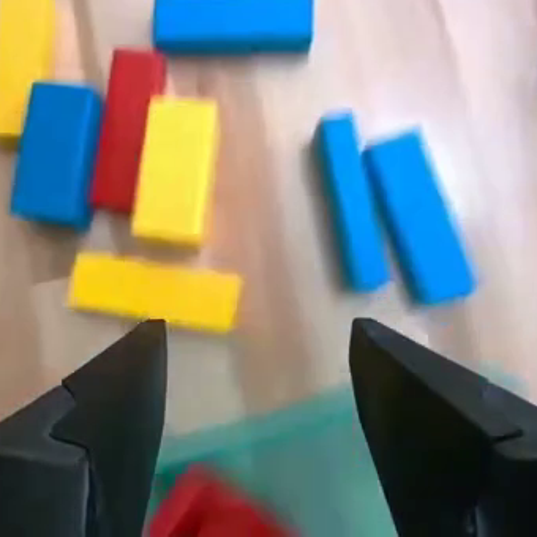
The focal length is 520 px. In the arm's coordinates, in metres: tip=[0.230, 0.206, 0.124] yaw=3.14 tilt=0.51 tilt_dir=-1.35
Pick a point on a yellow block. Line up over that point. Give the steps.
Yellow block: at (125, 286)
Going straight down, the gripper lands at: (266, 334)
Error right in the picture ≈ -0.061 m
Error up in the picture ≈ 0.021 m
Picture right, in the arm's axes = (cos(yaw), sin(yaw)) = (cos(3.14), sin(3.14)) = (-1.000, 0.002)
Picture up, in the arm's axes = (-sin(yaw), cos(yaw)) = (-0.002, -1.000)
Move = error right * picture right + error up * picture up = -0.061 * (-1.000, 0.002) + 0.021 * (-0.002, -1.000) = (0.061, -0.021) m
Goal = tip + move = (0.230, 0.206) + (0.061, -0.021) = (0.291, 0.185) m
Distance to move = sqrt(0.061^2 + (-0.021)^2) = 0.065 m
Lined up to begin with (within 0.02 m)? 0.065 >= 0.02, so no
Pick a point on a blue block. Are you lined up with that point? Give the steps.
Blue block: at (59, 141)
Going straight down, the gripper lands at: (266, 334)
Error right in the picture ≈ -0.088 m
Error up in the picture ≈ 0.084 m
Picture right, in the arm's axes = (cos(yaw), sin(yaw)) = (cos(3.14), sin(3.14)) = (-1.000, 0.002)
Picture up, in the arm's axes = (-sin(yaw), cos(yaw)) = (-0.002, -1.000)
Move = error right * picture right + error up * picture up = -0.088 * (-1.000, 0.002) + 0.084 * (-0.002, -1.000) = (0.088, -0.084) m
Goal = tip + move = (0.230, 0.206) + (0.088, -0.084) = (0.318, 0.122) m
Distance to move = sqrt(0.088^2 + (-0.084)^2) = 0.122 m
Lined up (within 0.02 m)? 0.122 >= 0.02, so no
